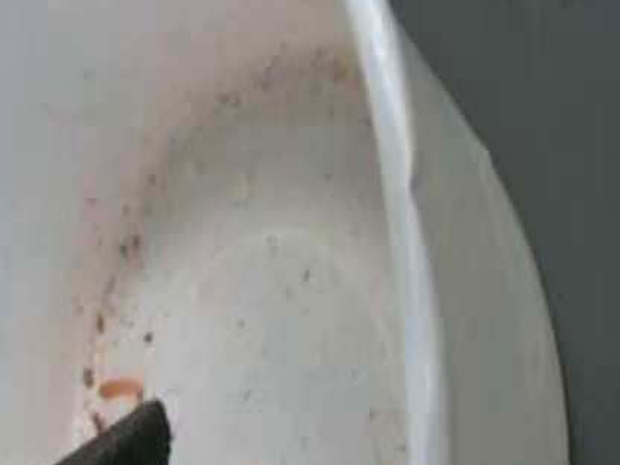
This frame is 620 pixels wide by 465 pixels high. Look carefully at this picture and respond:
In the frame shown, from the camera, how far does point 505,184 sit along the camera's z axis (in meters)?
0.181

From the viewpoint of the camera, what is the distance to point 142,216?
0.258m

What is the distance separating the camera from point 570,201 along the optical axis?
0.170m

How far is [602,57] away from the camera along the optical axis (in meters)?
0.169

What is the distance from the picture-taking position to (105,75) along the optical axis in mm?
232

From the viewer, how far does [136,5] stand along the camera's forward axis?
0.713 ft
